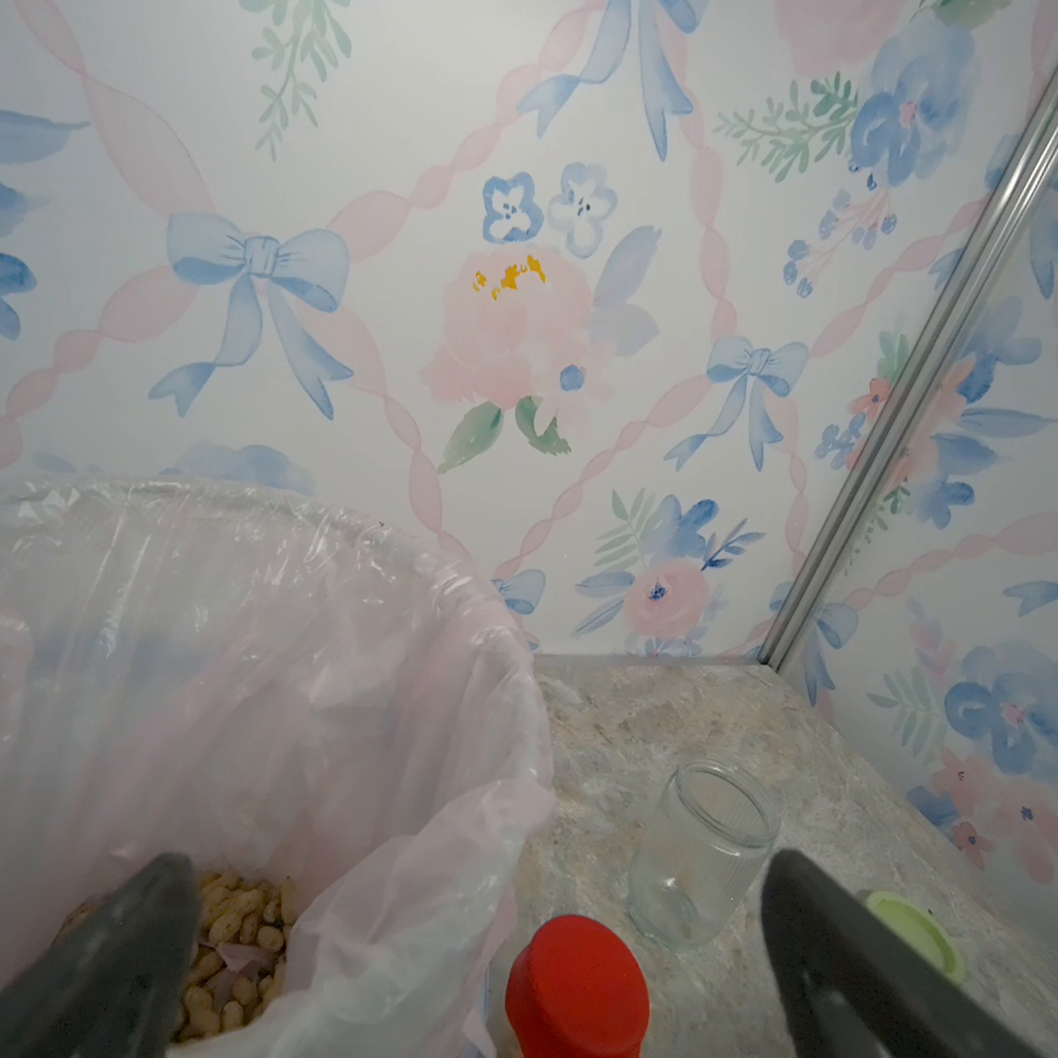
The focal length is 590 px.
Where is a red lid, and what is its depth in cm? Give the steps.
Position in the image: (578, 1008)
Opposite edges: (507, 986), (646, 986)
Span in the image = 646 - 507 = 139 px
Physical span ≈ 7.1 cm
Depth = focal length * physical span / span in the image = 590 * 7.1 / 139 = 30.1 cm
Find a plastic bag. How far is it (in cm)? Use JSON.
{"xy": [38, 689], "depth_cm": 27.2}
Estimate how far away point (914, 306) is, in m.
0.736
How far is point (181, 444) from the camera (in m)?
0.547
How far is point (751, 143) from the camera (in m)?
0.588
